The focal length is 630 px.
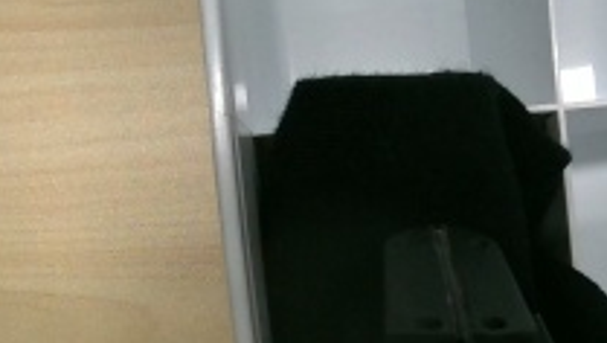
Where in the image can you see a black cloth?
(399, 181)

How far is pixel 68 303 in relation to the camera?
0.170m

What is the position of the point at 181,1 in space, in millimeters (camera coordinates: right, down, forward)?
(-31, -44, 175)

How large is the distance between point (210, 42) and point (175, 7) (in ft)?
0.279

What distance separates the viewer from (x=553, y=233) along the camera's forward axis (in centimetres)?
10.6

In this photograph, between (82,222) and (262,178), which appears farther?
(82,222)

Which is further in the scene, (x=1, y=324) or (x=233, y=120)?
(x=1, y=324)

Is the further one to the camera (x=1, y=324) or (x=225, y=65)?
(x=1, y=324)

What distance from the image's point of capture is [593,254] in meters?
0.171

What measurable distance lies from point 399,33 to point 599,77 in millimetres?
59

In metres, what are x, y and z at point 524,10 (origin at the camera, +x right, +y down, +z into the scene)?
(0.047, -0.034, 0.133)

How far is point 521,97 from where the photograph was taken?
0.450ft

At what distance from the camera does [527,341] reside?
7.2 centimetres

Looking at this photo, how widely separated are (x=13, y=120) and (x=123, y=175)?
0.101 feet

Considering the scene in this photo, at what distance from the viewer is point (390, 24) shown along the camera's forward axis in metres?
0.175

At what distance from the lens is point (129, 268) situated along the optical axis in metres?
0.171

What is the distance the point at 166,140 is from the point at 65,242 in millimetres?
38

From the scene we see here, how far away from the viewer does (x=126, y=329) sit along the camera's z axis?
170mm
